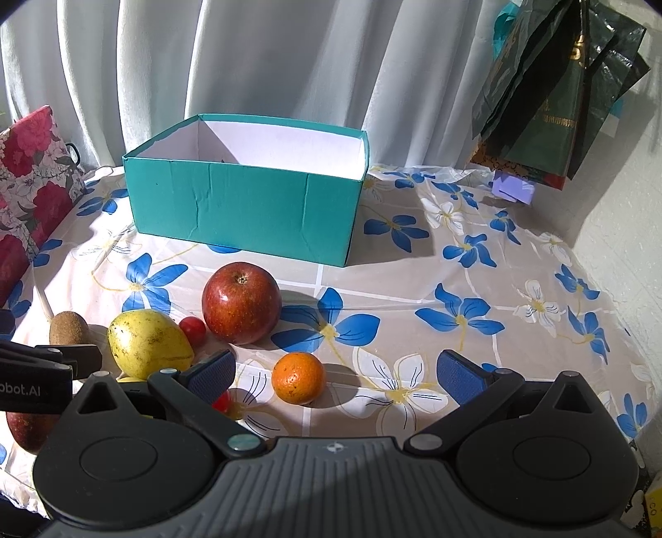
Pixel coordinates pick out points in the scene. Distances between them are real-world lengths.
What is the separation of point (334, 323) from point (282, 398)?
0.334 ft

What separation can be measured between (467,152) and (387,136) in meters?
0.211

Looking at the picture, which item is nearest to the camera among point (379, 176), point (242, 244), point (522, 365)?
point (522, 365)

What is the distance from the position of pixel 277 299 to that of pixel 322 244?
105 mm

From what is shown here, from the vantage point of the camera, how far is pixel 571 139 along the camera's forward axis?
0.991 feet

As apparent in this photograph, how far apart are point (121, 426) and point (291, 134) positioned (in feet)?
1.565

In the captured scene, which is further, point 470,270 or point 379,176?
point 379,176

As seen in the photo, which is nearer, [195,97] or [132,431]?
[132,431]

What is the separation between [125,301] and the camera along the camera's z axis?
0.270 metres

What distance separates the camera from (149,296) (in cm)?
27.9

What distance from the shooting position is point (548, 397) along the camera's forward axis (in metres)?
0.065

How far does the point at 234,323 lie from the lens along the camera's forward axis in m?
0.233

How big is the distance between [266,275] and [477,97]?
523mm

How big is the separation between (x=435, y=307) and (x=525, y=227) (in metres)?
0.353

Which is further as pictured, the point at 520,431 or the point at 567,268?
the point at 567,268

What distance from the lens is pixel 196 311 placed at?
280 millimetres

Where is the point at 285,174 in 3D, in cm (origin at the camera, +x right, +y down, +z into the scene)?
(-4.8, -10.1, 28.5)

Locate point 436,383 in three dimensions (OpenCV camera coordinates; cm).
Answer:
(9.3, 9.6, 26.1)

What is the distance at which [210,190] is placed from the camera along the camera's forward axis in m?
0.301

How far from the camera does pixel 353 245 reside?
395 mm

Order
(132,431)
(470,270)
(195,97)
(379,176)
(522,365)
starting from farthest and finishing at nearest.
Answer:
(379,176) → (195,97) → (470,270) → (522,365) → (132,431)

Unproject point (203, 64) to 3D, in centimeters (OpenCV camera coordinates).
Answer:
(-21.9, -35.6, 38.8)

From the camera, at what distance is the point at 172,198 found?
1.017ft
